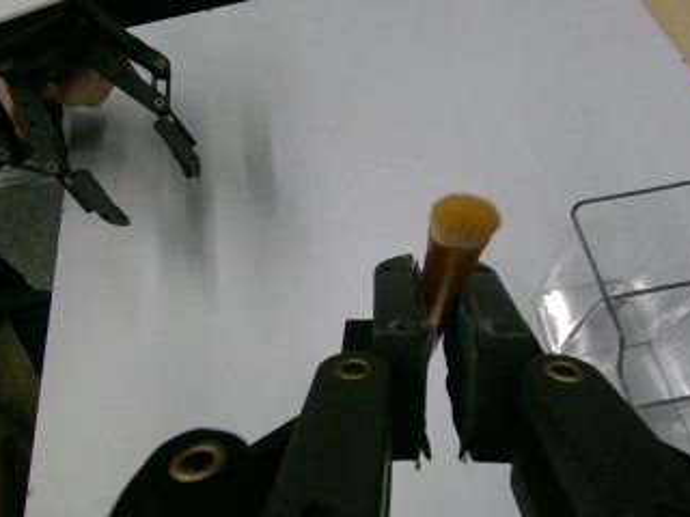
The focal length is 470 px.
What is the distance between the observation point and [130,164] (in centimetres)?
39.0

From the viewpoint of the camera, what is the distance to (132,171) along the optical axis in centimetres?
38.7

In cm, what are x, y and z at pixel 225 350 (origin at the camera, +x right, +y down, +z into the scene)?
(-7.5, 5.8, 30.5)

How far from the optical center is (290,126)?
38.3 centimetres

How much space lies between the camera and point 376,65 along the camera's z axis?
0.397m

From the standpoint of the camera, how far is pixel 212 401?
29.1 cm

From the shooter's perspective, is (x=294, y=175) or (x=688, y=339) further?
(x=294, y=175)

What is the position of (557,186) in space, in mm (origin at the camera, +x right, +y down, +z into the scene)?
(148, -50, 315)

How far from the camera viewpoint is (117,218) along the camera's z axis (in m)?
0.296

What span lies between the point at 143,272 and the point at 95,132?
152 millimetres

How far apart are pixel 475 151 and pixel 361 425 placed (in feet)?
1.024

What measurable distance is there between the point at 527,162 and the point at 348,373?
0.299 m

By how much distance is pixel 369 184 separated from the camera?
1.128 ft

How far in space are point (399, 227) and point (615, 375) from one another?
0.579ft

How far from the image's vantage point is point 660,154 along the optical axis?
31.2cm

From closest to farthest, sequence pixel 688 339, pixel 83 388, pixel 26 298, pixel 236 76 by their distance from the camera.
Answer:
pixel 688 339 → pixel 83 388 → pixel 236 76 → pixel 26 298

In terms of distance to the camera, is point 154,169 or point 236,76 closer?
point 154,169

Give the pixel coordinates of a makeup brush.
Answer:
[453, 259]
